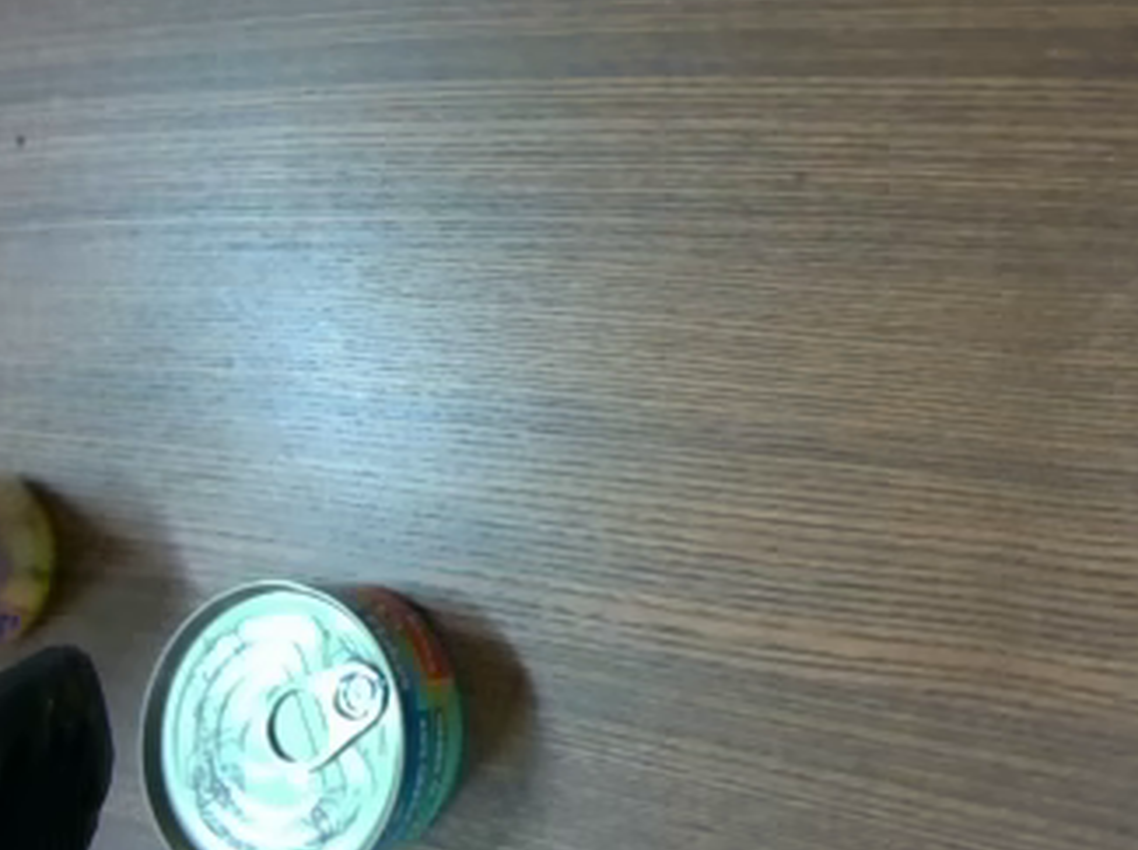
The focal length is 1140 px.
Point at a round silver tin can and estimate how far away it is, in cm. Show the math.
Position in the image: (302, 701)
Opposite edges: (145, 743), (460, 743)
Span in pixels = 460 - 145 = 315 px
True span ≈ 8.0 cm
Depth = focal length · true span / span in pixels = 1140 · 8.0 / 315 = 29.0 cm
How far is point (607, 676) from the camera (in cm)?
28.3
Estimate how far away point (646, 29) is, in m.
0.322
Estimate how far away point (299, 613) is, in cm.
27.7
